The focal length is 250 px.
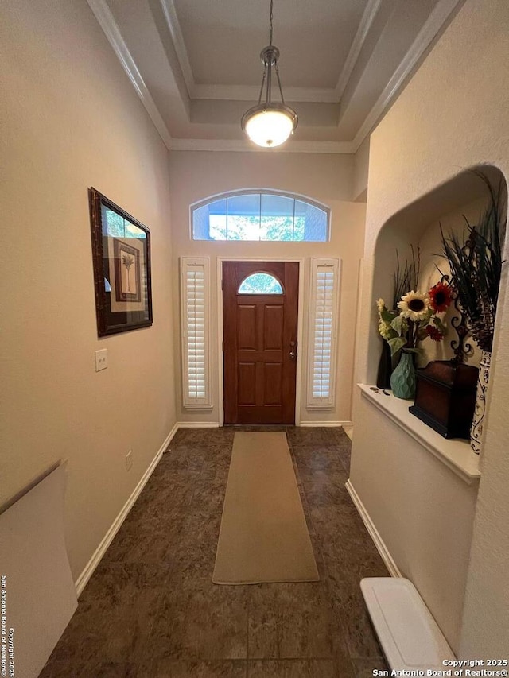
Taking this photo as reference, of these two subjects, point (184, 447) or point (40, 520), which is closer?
point (40, 520)

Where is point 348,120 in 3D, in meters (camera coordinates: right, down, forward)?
(0.87, -2.02, 2.35)

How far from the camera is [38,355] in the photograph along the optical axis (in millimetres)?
1062

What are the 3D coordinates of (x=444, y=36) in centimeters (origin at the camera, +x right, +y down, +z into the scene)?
(82, -130, 109)

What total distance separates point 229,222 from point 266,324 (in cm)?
125

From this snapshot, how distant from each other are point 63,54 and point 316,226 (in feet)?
7.97

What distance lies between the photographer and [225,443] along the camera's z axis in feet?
9.02

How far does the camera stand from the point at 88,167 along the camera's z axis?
4.51ft

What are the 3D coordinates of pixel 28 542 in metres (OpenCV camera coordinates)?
(-0.90, 0.81, 1.02)

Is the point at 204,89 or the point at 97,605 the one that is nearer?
the point at 97,605

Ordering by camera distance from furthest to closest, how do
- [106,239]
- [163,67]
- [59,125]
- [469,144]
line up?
[163,67]
[106,239]
[59,125]
[469,144]

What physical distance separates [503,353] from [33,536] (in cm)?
189

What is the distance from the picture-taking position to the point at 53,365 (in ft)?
3.76

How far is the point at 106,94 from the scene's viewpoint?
4.99 ft

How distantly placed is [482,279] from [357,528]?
5.46 feet

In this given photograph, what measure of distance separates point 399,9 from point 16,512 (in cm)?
320

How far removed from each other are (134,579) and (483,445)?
179 cm

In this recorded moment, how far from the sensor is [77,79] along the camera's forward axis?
126cm

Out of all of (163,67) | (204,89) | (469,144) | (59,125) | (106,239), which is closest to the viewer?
(469,144)

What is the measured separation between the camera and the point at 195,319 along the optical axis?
2943 millimetres

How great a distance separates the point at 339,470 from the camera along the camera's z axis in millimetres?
2303

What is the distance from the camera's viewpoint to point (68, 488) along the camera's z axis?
1248 mm

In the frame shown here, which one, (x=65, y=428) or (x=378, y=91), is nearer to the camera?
(x=65, y=428)
